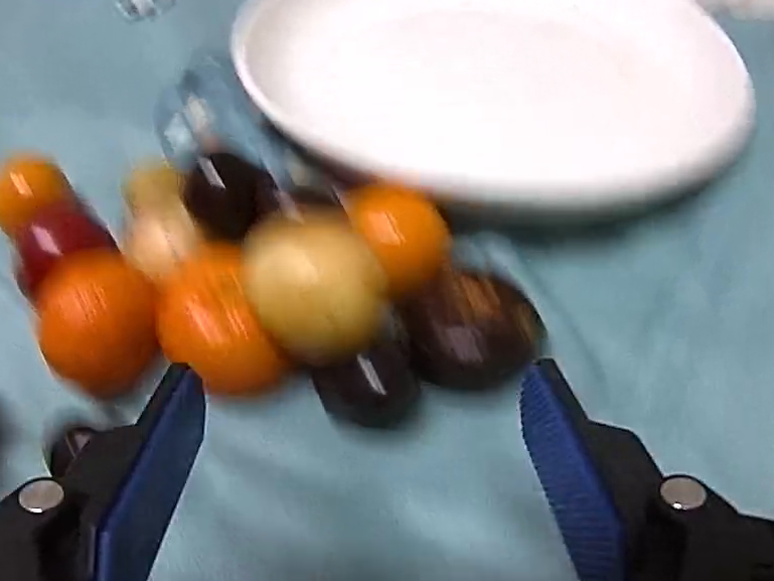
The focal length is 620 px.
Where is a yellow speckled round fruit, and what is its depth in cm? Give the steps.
Position in the image: (312, 281)
Endpoints: (278, 218), (352, 351)
Apparent size = sqrt((352 - 278)^2 + (351 - 218)^2) = 152 px
Physical size ≈ 4.2 cm
Depth = focal length * physical size / apparent size = 620 * 4.2 / 152 = 17.1 cm
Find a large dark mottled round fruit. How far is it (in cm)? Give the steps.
Position in the image: (474, 331)
Endpoints: (430, 282), (507, 379)
Apparent size = sqrt((507 - 430)^2 + (379 - 282)^2) = 124 px
Physical size ≈ 3.9 cm
Depth = focal length * physical size / apparent size = 620 * 3.9 / 124 = 19.5 cm
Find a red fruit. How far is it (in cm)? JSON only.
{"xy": [60, 232], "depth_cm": 20.0}
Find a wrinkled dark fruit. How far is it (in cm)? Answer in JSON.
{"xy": [373, 391], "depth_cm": 16.9}
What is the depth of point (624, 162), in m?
0.254
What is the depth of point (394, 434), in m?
0.180
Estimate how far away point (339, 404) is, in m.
0.175
